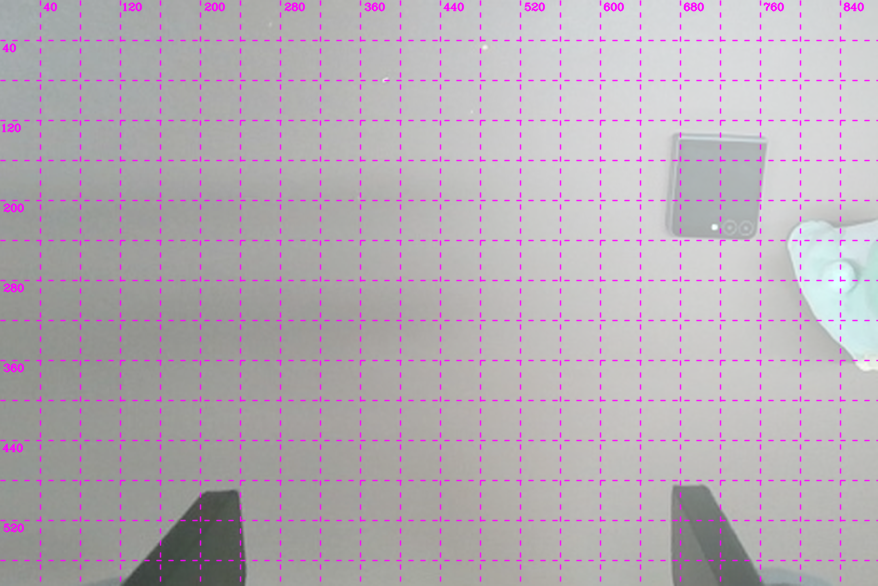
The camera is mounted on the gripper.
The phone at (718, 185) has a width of 8 centimeters.
